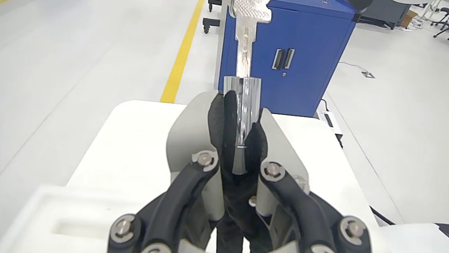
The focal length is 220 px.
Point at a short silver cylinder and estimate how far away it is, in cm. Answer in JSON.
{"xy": [248, 89], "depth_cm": 10.8}
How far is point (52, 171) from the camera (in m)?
1.013
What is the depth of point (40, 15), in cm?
227.6
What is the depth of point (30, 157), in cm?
104.6
